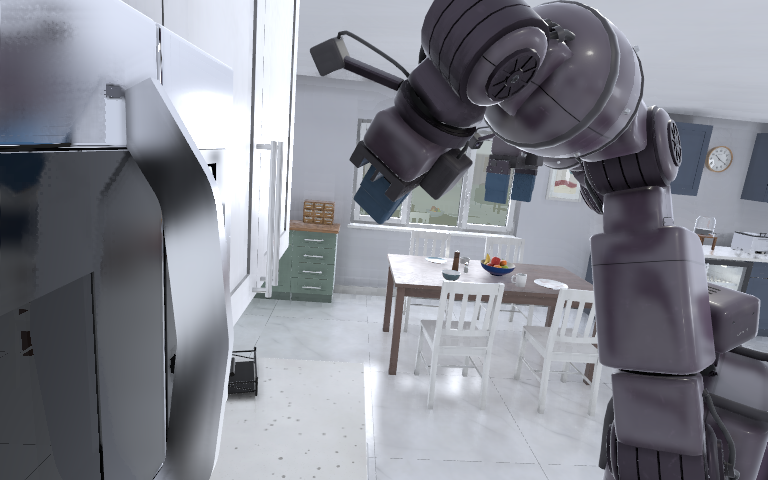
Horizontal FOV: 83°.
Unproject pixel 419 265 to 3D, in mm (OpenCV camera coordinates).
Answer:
(306, 220, 3774)

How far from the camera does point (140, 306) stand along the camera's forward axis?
0.981 feet

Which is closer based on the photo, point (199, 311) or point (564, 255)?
point (199, 311)

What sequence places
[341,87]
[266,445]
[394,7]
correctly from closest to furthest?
1. [266,445]
2. [394,7]
3. [341,87]

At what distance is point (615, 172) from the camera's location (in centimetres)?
53.0

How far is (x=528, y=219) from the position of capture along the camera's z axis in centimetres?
508.5

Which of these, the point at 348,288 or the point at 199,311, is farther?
the point at 348,288

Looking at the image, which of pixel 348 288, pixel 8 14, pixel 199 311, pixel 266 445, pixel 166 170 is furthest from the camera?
pixel 348 288

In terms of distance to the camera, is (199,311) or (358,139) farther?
(358,139)

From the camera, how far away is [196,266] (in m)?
0.283

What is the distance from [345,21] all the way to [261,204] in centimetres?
181.7

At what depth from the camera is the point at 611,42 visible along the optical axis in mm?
333

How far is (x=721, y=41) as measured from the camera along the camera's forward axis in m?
2.181

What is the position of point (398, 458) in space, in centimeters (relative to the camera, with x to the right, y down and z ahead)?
(8.2, 124.2, 248.5)

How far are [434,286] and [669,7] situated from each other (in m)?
2.098

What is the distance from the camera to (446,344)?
116.39 inches

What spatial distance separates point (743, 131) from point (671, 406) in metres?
6.082

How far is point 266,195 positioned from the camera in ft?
3.650

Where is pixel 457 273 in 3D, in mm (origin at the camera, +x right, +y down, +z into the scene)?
(580, 264, 3451)

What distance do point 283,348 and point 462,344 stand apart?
1547 mm

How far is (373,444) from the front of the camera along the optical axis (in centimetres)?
258.2

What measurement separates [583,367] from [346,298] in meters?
2.501

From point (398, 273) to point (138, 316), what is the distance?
10.484 ft
